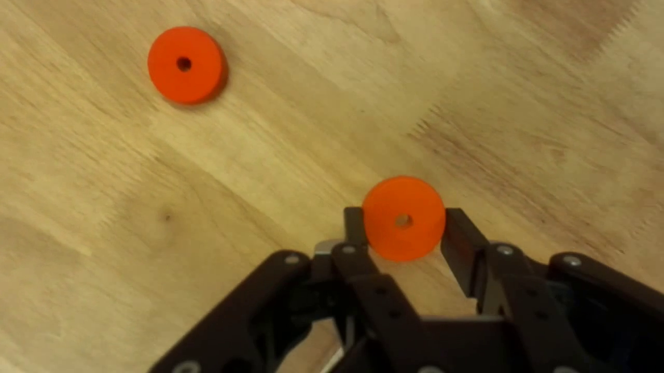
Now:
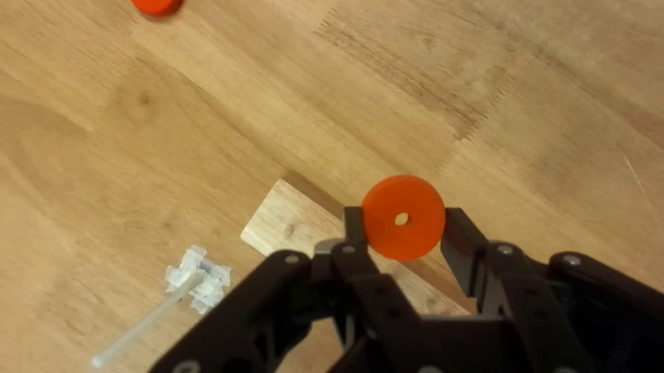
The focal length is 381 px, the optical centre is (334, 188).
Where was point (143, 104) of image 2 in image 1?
[164, 221]
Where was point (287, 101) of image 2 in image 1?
hidden
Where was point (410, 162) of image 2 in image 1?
hidden
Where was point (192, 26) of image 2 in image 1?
[238, 118]
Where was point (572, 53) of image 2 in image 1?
out of view
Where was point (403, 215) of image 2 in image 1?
moved
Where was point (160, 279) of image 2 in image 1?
out of view
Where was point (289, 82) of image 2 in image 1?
hidden
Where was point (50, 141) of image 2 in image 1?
[25, 267]
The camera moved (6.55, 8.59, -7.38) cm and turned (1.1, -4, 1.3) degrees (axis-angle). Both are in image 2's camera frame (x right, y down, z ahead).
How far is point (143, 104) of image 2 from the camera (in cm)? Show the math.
In image 1: (164, 221)
Lens distortion: small
With the camera's turn undone = (164, 221) rotated by (-1.1, 4, -1.3) degrees = (196, 231)
Disparity in y = 231 - 104 = 127 px
Pixels from centre = 231 - 188 = 43 px
Depth = (focal length × move down - pixels from centre × move ahead) / disparity = (381 × 8.59 - 43 × (-7.38)) / 127 = (3272.79 - (-317.34)) / 127 = 3590.13 / 127 = 28.3 cm
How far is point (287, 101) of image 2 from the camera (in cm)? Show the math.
In image 1: hidden, so can't triangulate
Estimated depth ≈ 27.6 cm
